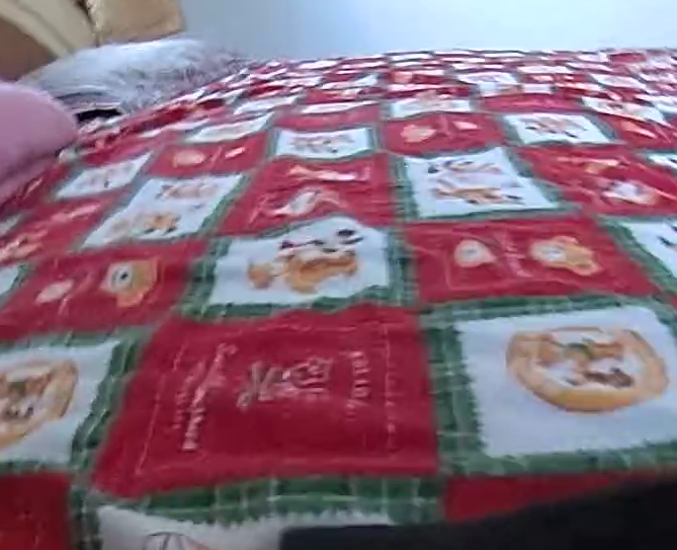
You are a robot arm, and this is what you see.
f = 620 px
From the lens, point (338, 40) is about 225 centimeters away.
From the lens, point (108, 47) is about 118 centimeters away.
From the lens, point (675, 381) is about 17 centimeters away.
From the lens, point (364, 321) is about 22 centimeters away.
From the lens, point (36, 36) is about 124 centimeters away.
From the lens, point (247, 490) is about 15 centimeters away.
